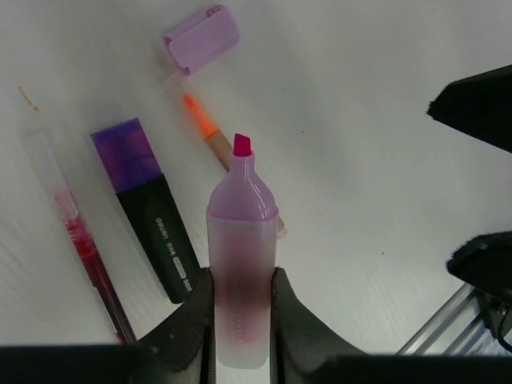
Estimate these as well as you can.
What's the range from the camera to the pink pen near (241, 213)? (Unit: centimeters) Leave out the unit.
12.0
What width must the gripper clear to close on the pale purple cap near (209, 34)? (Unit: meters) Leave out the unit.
0.025
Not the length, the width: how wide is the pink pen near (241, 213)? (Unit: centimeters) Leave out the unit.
2.3
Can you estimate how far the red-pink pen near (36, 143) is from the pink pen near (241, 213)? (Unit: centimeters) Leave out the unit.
12.9
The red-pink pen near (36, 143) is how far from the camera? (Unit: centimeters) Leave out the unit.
18.9
